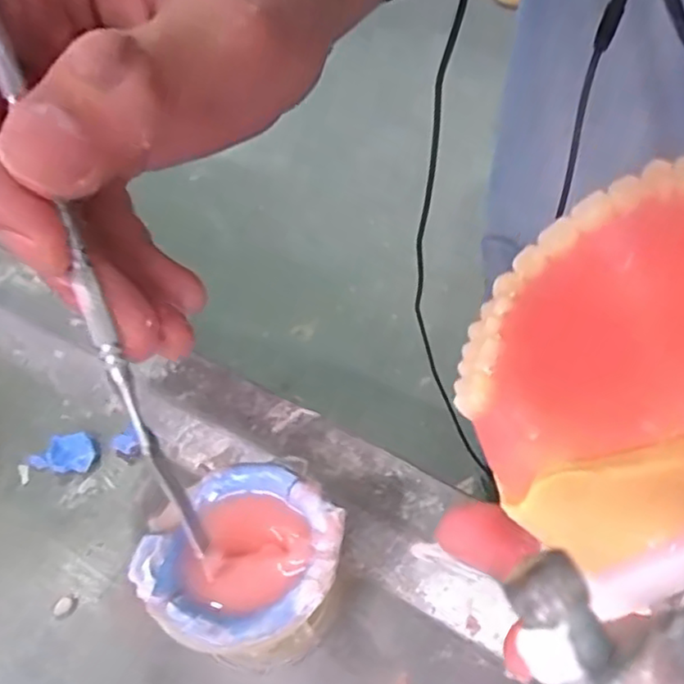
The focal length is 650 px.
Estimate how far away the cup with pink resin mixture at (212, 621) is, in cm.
16.5
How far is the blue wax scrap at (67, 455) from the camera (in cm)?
20.4
